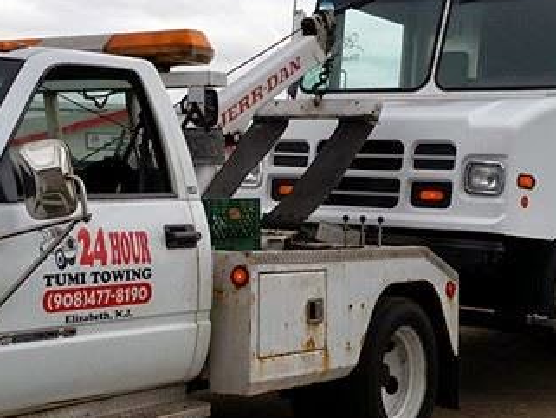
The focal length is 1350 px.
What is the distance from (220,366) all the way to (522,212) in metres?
2.97

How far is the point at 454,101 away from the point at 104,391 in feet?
14.4

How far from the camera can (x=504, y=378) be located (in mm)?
9952

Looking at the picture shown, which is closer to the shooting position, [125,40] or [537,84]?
[125,40]

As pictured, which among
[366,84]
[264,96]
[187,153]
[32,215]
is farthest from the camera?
[366,84]

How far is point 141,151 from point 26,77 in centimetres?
71

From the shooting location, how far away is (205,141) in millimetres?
6911

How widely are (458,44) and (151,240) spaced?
14.3 ft

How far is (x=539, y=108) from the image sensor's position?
8.52 m

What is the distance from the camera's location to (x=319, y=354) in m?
6.44

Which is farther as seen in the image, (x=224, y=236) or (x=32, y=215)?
(x=224, y=236)

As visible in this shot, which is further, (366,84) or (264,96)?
(366,84)

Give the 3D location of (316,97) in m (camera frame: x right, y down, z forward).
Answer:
(0.24, -0.71, 8.67)

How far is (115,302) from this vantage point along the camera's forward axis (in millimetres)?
5319

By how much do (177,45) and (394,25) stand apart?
361 centimetres

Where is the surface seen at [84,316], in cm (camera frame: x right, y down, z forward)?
(-75, 41, 515)

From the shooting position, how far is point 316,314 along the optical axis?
640cm

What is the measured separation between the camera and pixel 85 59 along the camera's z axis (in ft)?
18.2

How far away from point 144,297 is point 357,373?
1.78 meters

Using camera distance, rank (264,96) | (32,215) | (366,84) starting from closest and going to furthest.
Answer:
(32,215) → (264,96) → (366,84)

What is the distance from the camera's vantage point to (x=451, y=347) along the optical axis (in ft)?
24.8

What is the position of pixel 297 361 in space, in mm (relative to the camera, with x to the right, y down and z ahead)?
(88, 712, 6281)

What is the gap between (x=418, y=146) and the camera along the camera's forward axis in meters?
8.65
